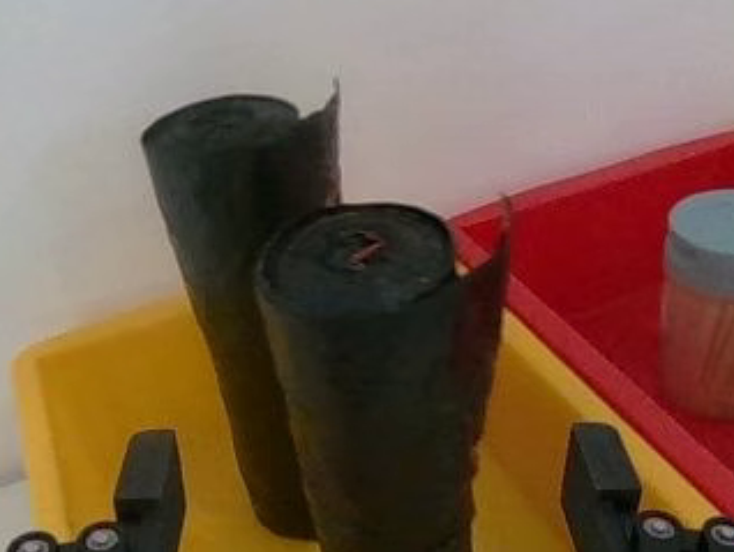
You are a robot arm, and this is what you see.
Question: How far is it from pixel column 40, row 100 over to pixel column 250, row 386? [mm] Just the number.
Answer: 140

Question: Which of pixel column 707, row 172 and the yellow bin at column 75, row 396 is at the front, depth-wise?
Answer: yellow bin at column 75, row 396

